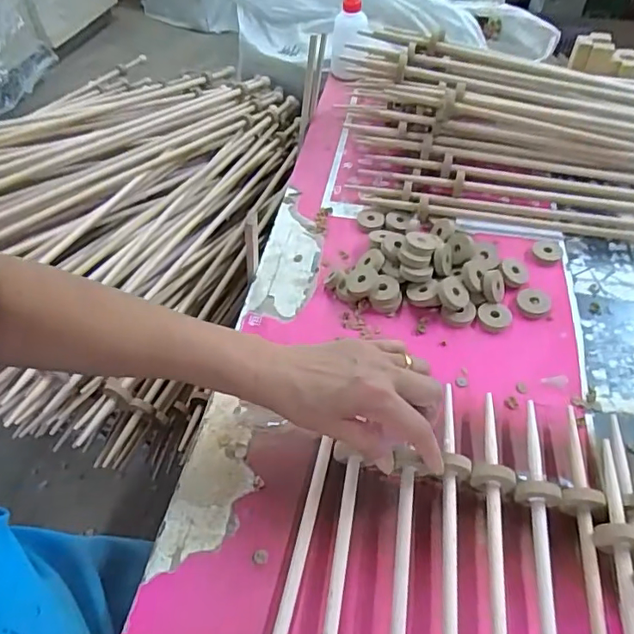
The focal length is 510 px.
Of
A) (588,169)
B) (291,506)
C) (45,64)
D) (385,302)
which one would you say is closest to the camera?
(291,506)

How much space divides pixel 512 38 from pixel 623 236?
500 mm

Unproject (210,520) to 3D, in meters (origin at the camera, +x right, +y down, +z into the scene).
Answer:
(-0.086, 0.164, 0.414)

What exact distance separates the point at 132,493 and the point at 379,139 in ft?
2.851

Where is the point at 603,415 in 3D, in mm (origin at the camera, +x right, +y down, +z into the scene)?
(266, 91, 477)

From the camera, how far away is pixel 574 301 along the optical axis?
55.7 centimetres

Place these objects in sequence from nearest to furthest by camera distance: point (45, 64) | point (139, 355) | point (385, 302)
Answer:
point (139, 355) → point (385, 302) → point (45, 64)

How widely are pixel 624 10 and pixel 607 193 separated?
1802 millimetres

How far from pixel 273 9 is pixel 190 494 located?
879mm

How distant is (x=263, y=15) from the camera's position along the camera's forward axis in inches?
37.34

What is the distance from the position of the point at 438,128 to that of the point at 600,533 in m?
0.480

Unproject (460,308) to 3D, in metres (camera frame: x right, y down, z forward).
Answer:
(0.150, -0.009, 0.535)

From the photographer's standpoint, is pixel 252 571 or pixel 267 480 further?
pixel 267 480

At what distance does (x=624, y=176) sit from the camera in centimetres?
63.7

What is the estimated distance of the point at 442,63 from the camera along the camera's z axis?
67.3 cm

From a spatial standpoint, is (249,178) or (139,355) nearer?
(139,355)

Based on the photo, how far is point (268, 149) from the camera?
35.43 inches

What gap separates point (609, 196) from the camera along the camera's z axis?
2.082 ft

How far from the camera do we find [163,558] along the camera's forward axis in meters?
0.394

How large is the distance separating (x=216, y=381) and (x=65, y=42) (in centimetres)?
239.0

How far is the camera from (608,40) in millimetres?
767

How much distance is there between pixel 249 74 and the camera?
99.9cm
